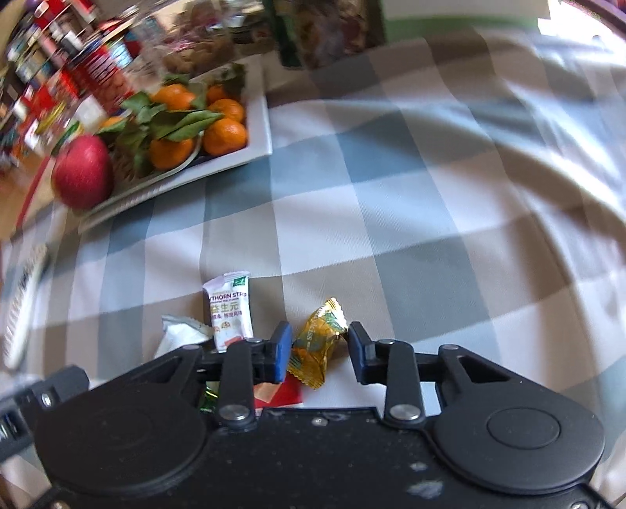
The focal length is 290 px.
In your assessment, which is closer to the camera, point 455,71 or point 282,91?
point 455,71

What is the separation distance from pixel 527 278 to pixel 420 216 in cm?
9.1

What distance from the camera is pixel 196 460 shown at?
0.132 feet

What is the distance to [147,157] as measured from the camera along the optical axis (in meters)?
0.222

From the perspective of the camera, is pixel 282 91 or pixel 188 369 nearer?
pixel 188 369

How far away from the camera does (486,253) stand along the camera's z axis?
179 millimetres

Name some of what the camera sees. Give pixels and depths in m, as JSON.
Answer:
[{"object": "checked table", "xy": [391, 235], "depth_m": 0.198}, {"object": "gold-wrapped candy", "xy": [317, 345], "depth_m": 0.137}]

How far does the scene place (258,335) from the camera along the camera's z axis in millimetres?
180

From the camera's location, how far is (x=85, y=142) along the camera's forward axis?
7.71 inches

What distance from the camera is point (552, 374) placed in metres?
0.133

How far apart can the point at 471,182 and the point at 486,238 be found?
0.161 feet

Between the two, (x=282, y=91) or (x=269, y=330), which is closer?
(x=269, y=330)

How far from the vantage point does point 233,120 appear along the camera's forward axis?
0.233 meters

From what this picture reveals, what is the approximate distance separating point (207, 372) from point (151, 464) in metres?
0.049

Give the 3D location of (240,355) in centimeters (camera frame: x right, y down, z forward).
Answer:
(-2.5, 3.0, 8.3)

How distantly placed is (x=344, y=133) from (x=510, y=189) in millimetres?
152

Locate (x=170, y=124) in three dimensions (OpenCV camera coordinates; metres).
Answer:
(-0.126, -0.110, 0.201)

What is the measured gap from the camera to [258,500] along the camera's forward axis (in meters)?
0.034
